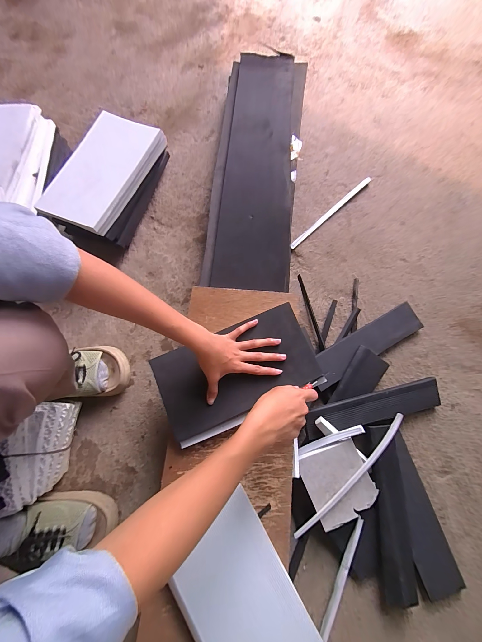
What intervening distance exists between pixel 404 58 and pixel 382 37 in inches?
4.32

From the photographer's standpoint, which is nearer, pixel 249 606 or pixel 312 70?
pixel 249 606

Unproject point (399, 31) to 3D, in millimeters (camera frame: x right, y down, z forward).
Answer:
(519, -947, 772)

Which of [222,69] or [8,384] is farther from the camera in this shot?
[222,69]

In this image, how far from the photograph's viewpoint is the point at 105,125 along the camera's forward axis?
0.531 m

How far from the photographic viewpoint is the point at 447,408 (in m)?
0.489

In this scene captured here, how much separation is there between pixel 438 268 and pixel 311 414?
0.467 meters

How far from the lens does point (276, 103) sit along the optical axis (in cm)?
60.7

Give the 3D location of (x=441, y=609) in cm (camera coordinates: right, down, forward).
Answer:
(35.4, 50.9, 41.5)

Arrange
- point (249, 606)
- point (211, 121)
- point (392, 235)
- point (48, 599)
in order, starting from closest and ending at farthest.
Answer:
1. point (48, 599)
2. point (249, 606)
3. point (392, 235)
4. point (211, 121)

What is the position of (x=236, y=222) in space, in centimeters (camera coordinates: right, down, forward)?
(-1.0, -22.4, 53.5)

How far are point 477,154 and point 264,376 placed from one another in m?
0.860

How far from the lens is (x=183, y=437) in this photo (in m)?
0.413

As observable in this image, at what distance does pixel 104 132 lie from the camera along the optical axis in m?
0.527

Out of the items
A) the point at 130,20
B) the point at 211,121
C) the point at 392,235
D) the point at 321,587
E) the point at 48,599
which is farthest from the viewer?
the point at 130,20

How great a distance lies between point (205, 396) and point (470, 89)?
45.62 inches

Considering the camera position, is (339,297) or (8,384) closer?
(8,384)

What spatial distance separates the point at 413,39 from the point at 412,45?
0.032 m

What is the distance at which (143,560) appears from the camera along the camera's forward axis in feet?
0.673

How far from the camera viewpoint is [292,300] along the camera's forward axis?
48.4 centimetres

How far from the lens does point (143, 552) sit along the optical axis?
8.21 inches

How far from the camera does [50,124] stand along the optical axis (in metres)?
0.593

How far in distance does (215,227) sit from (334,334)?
0.364 m
